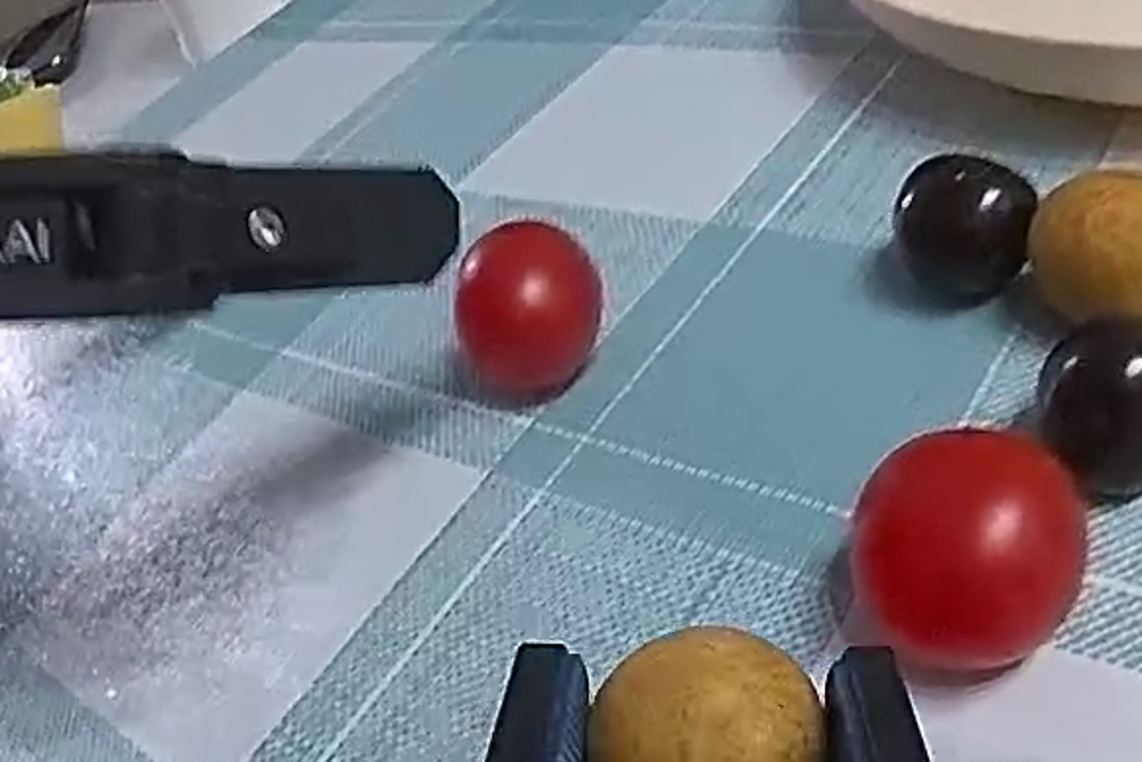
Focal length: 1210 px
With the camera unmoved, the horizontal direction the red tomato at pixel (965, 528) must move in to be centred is left.
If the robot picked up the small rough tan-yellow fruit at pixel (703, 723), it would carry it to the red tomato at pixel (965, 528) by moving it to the right in the frame.
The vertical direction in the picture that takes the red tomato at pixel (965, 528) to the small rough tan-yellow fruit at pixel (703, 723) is down.
